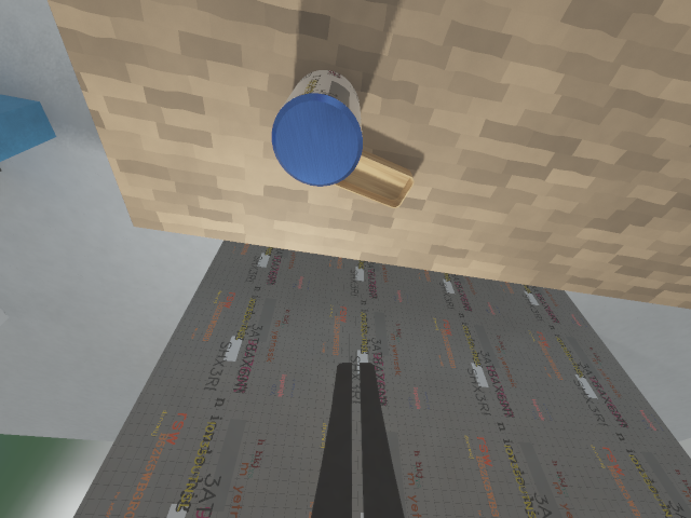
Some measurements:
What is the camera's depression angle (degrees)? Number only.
48
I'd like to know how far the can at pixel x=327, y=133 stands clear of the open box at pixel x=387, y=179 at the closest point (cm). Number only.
0.6
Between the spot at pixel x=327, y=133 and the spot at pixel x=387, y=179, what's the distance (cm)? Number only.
15.6
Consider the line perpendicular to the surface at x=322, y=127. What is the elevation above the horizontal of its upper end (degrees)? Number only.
90
